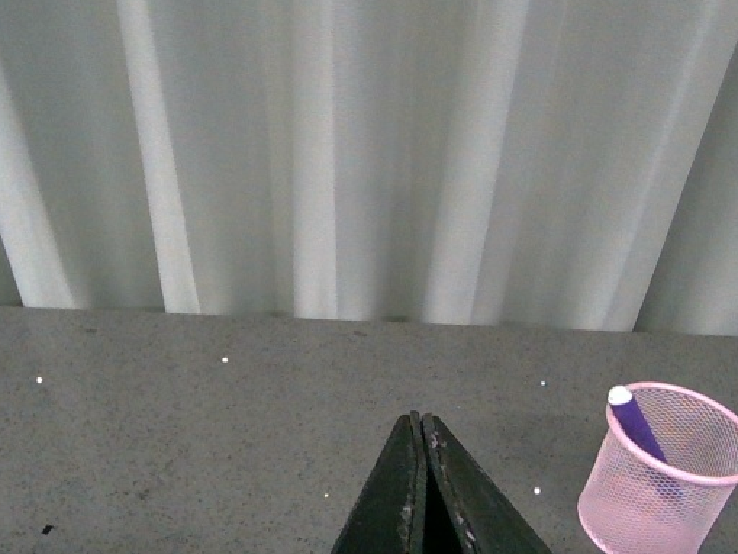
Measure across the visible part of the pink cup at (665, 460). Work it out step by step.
Actual size ≈ 12.7 cm
Endpoints: (602, 550), (709, 399)
Apparent size = √((709 − 602)² + (550 − 399)²) = 185 px
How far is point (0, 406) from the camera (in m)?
0.498
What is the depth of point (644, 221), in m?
0.577
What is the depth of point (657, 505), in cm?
35.4
